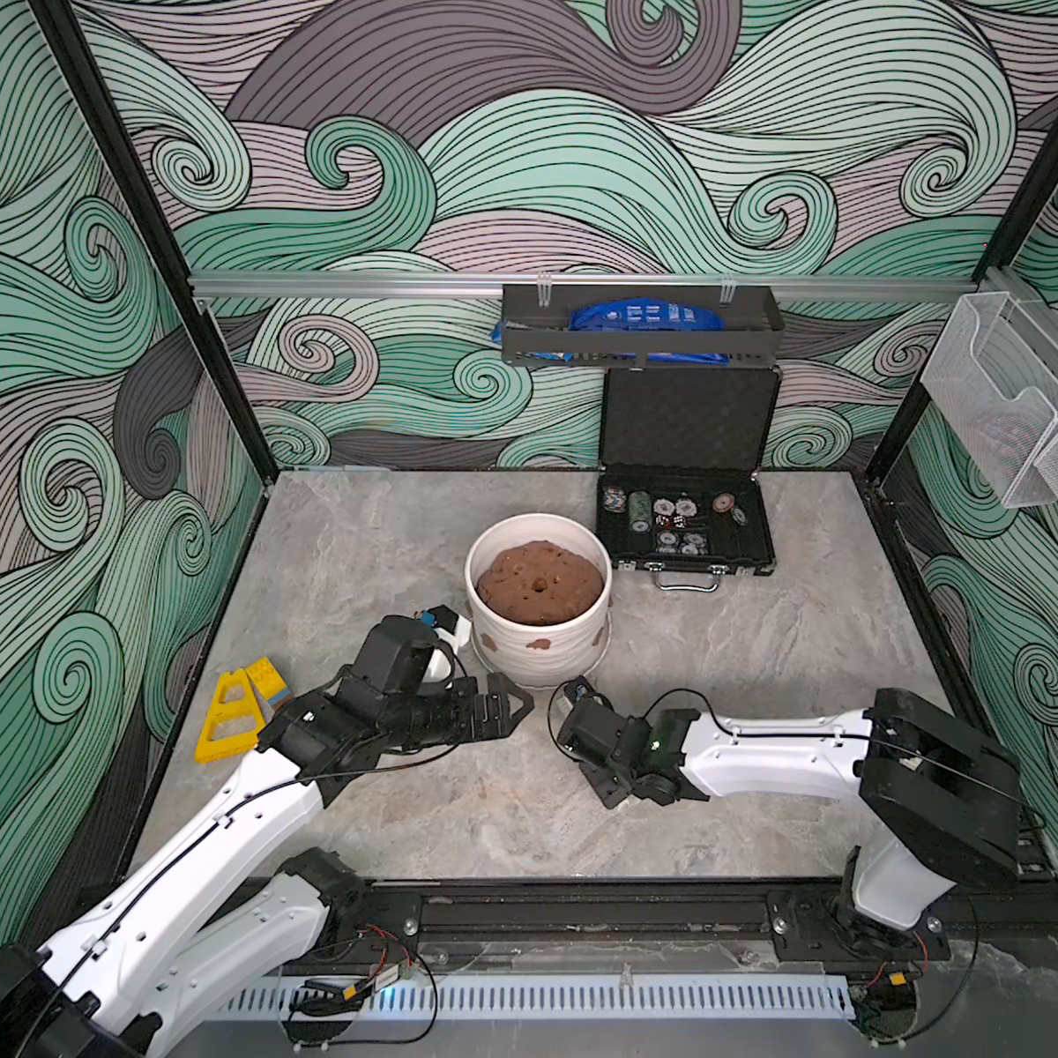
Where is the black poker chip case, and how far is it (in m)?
(680, 493), 1.185 m
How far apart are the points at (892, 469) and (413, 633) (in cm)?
104.1
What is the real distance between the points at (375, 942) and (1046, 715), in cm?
90.8
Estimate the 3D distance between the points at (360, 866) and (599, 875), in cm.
29.6
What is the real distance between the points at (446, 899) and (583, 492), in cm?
69.5
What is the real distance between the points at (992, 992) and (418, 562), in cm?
93.3
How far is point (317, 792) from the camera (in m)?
0.51
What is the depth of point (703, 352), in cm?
90.5
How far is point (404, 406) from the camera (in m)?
1.17
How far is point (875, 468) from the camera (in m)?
1.25
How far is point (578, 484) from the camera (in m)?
1.22
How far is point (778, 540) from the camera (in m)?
1.13
